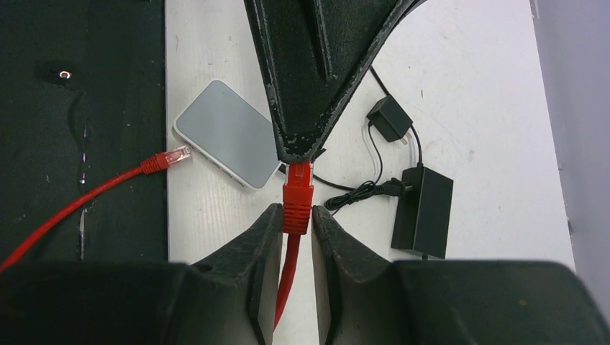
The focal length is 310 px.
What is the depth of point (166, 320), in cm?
3.2
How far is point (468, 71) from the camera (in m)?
0.519
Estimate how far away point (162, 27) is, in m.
0.304
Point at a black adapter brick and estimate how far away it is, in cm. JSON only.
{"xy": [393, 122], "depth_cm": 39.1}
